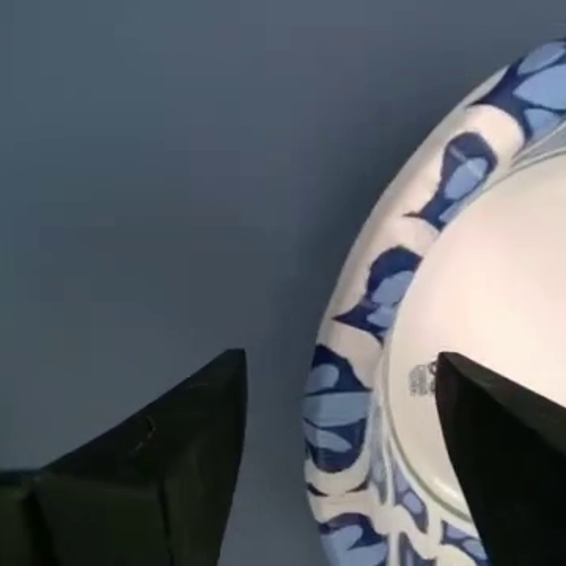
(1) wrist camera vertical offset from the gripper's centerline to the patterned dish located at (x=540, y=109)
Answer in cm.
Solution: 5.3 cm up.
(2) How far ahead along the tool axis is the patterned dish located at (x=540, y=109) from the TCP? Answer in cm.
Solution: About 0.5 cm.
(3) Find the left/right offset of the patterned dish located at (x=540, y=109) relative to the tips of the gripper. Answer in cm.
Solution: 3.5 cm to the right.
